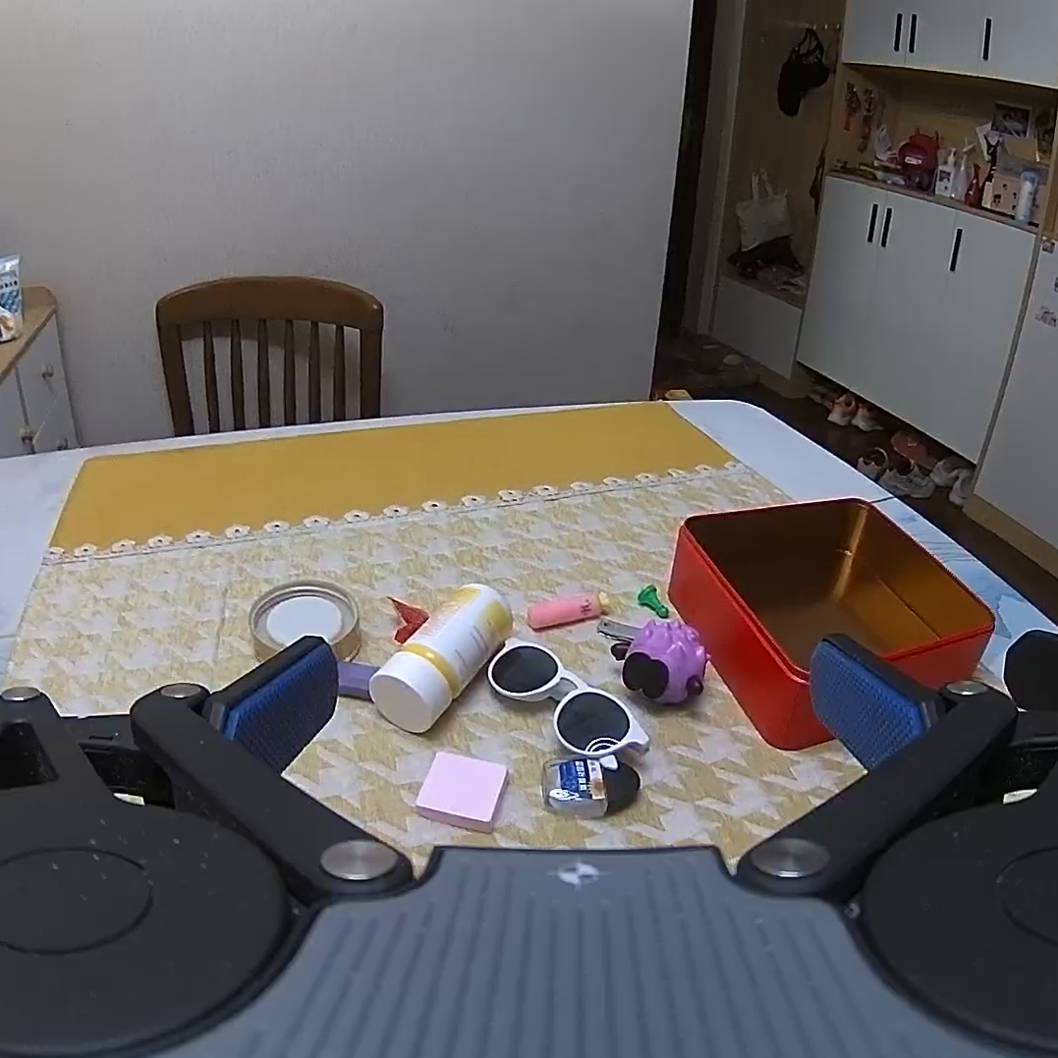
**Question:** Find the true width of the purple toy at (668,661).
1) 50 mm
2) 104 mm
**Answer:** 1) 50 mm

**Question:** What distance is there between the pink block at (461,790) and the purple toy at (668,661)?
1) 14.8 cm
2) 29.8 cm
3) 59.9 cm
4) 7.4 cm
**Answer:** 1) 14.8 cm

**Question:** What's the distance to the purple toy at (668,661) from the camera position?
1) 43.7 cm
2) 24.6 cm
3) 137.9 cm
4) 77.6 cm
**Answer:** 1) 43.7 cm

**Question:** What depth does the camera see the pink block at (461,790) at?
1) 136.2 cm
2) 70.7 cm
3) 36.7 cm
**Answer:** 3) 36.7 cm

